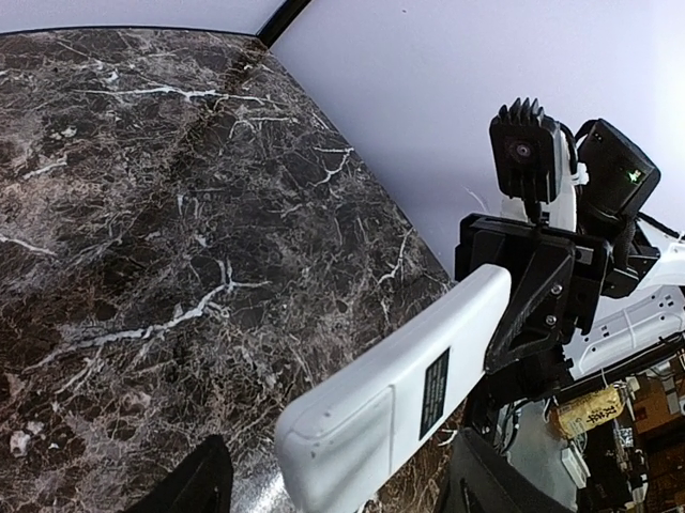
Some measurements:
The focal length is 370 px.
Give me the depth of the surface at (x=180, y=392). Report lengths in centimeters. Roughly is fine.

Approximately 24cm.

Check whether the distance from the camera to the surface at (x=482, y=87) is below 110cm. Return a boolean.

True

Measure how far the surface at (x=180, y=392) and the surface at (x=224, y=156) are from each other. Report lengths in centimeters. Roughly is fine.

26cm

